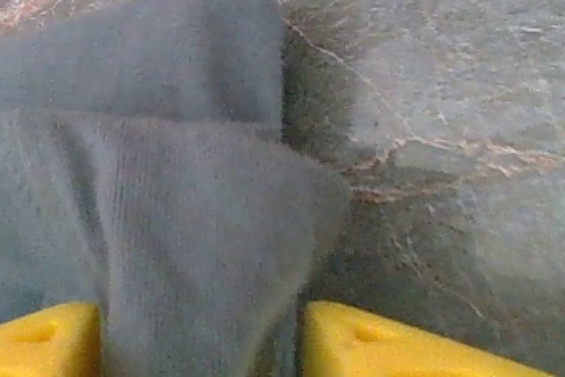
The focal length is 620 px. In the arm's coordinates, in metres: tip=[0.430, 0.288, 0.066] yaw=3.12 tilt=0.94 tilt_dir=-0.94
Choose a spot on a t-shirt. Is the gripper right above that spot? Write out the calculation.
T-shirt: pixel (180, 247)
Going straight down, the gripper lands at: (204, 332)
Offset right in the picture ≈ 0.002 m
Offset up in the picture ≈ 0.012 m
Picture right, in the arm's axes = (cos(yaw), sin(yaw)) = (cos(3.12), sin(3.12)) = (-1.000, 0.022)
Picture up, in the arm's axes = (-sin(yaw), cos(yaw)) = (-0.022, -1.000)
Move = offset right × picture right + offset up × picture up = 0.002 × (-1.000, 0.022) + 0.012 × (-0.022, -1.000) = (-0.002, -0.012) m
Target = tip + move = (0.430, 0.288) + (-0.002, -0.012) = (0.428, 0.276) m
Distance to move = √((-0.002)² + (-0.012)²) = 0.012 m
Lined up (within 0.02 m)? 0.012 < 0.02, so yes
